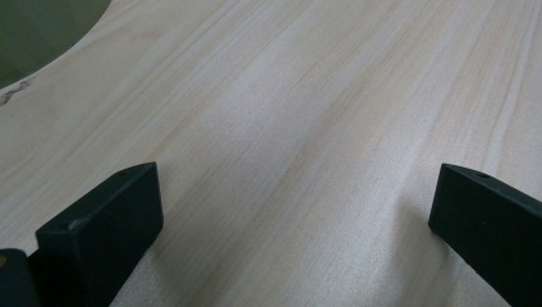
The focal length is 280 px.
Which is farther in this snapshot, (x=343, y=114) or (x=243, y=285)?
(x=343, y=114)

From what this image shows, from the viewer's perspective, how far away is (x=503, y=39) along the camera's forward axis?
13.8cm

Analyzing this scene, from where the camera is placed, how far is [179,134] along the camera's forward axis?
0.371 ft

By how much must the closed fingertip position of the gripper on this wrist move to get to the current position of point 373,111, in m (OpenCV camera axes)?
(0.034, -0.025, 0.005)

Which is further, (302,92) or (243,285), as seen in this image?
(302,92)

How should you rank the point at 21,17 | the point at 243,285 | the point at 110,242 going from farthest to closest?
the point at 21,17 > the point at 243,285 > the point at 110,242

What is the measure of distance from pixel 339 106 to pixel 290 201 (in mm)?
47

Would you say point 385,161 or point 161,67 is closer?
point 385,161

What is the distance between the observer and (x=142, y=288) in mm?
88

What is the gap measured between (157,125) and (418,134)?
108 mm

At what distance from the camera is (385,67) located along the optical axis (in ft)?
0.425

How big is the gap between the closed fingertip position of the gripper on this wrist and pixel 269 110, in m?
0.028

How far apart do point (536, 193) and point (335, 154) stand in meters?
0.075

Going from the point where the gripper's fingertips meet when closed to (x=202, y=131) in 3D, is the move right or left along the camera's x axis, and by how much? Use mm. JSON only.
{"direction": "left", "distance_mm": 38}

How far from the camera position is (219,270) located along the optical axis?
0.297 feet

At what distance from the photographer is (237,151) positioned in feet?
0.360

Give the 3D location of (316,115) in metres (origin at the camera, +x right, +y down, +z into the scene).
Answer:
(0.019, -0.016, 0.117)

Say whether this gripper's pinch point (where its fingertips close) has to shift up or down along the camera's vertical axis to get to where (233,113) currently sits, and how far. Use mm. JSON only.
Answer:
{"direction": "up", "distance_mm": 25}

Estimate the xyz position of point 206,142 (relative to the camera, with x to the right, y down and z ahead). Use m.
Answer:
(-0.026, -0.004, 0.112)

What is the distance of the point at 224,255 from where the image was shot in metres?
0.093

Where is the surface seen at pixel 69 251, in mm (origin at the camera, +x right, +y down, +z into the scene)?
(-39, 19, 53)

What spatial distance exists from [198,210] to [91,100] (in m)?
0.072

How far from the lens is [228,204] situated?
0.100 meters

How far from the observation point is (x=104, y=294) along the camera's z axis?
2.39 inches

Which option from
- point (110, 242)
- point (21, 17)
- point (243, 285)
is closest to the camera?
point (110, 242)
